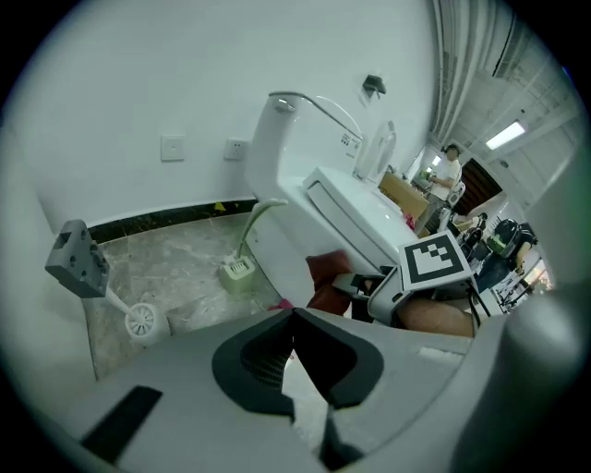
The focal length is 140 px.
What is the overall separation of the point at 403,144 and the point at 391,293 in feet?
9.146

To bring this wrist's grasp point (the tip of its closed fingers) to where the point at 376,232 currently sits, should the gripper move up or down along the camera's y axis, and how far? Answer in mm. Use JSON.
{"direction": "up", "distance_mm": 63}

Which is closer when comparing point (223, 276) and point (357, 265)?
point (357, 265)

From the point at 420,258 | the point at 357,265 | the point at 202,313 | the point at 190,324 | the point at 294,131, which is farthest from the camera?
the point at 202,313

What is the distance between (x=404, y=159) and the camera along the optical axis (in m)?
2.239

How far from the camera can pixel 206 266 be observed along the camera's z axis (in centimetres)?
49.3

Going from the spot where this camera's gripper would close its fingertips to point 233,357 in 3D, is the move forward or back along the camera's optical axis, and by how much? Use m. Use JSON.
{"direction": "back", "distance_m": 0.064}

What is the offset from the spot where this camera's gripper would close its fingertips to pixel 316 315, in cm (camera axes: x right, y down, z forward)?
(0.8, 0.1, -2.0)

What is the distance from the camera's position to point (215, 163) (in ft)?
1.654

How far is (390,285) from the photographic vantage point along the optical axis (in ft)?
0.399

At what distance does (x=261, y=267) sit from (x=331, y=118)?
0.610 metres

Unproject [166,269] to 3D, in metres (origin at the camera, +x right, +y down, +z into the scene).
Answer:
(-0.472, 0.115, 0.408)

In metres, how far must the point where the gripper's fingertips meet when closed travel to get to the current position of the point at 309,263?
0.157

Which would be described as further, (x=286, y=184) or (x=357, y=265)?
(x=286, y=184)

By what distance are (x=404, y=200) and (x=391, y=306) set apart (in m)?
1.634

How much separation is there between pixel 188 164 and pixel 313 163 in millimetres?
474

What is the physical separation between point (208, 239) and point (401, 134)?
250.8 cm

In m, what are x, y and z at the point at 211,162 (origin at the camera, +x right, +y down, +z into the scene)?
(-0.341, -0.316, 0.486)

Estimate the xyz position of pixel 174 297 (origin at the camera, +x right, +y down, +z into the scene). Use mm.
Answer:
(-400, 196, 362)

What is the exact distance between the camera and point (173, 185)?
1.431 feet

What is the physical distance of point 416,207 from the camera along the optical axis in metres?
1.158

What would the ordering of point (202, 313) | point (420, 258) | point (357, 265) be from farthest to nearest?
1. point (202, 313)
2. point (357, 265)
3. point (420, 258)

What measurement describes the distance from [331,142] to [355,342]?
0.512 metres

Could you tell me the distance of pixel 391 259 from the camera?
0.193 m

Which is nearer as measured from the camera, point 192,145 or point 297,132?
point 297,132

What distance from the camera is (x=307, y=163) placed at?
0.389 meters

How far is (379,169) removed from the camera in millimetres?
1043
